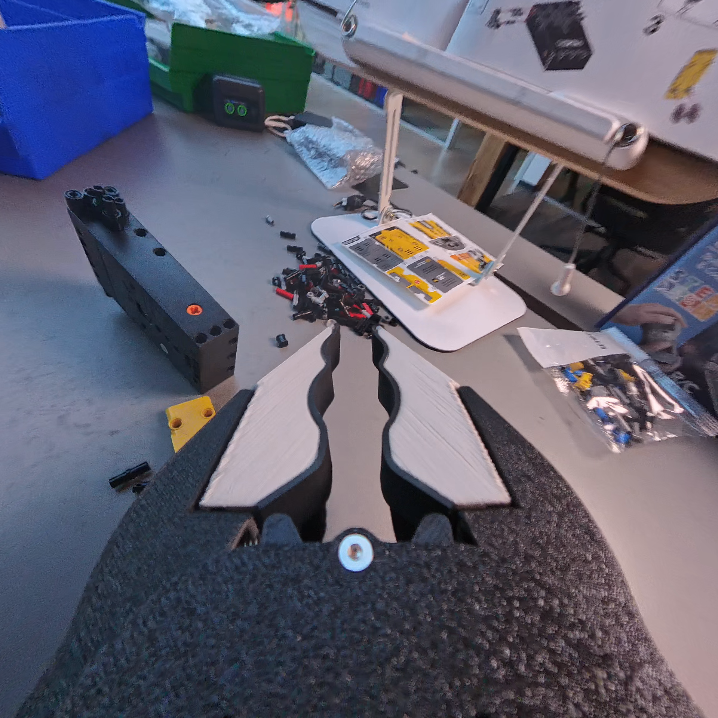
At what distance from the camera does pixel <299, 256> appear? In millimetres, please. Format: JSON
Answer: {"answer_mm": 298}
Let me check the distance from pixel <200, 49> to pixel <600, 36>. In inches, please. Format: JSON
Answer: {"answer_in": 21}
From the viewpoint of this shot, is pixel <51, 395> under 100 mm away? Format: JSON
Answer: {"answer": false}
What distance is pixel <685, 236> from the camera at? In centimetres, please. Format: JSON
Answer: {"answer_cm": 156}
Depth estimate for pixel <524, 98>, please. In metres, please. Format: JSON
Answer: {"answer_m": 0.17}
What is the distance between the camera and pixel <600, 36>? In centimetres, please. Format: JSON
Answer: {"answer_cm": 16}
